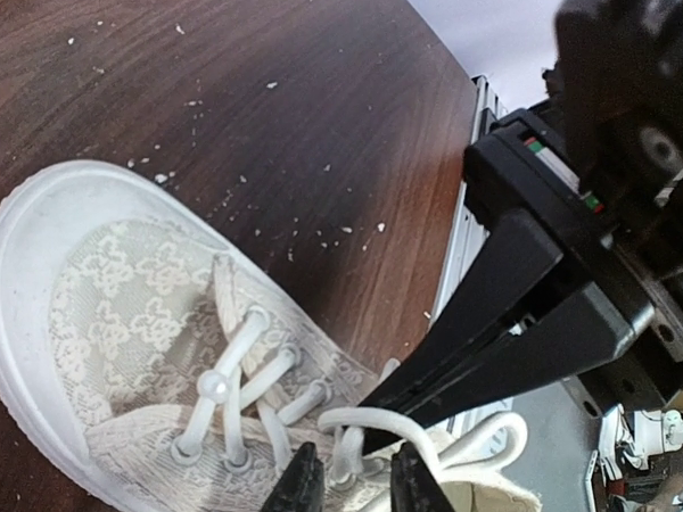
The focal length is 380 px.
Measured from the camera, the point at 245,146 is 19.6 cm away.
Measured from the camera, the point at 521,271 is 8.7 cm away.
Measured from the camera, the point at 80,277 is 8.5 cm away.
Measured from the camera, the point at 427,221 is 29.6 cm away.
